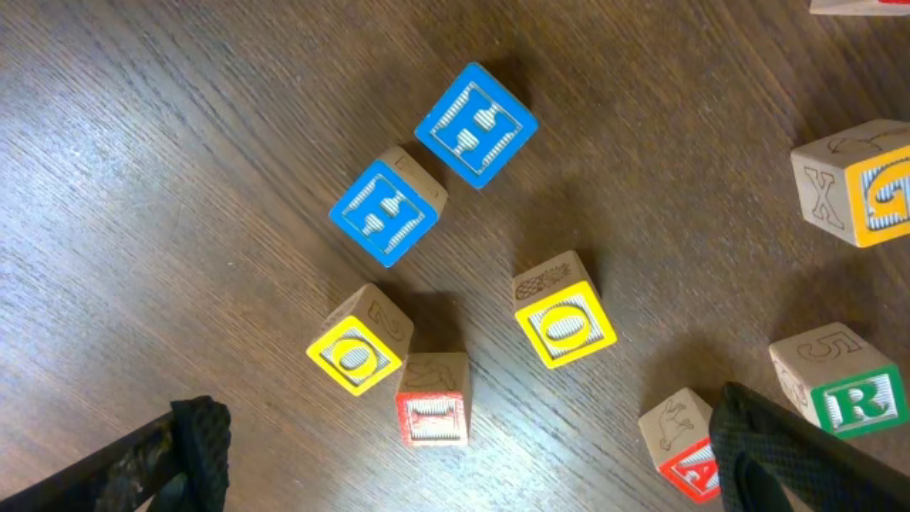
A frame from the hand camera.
Would the yellow-framed block located at x=579, y=289 make it through a 0.01 meters-wide passage?
Answer: no
need width of the blue block located at x=384, y=215
[m]
Answer: 0.030
What depth does the camera see the blue block located at x=384, y=215 at in m?
Answer: 0.166
Find the distance between the blue block located at x=384, y=215 and the yellow-framed block located at x=579, y=289. [m]
Answer: 0.076
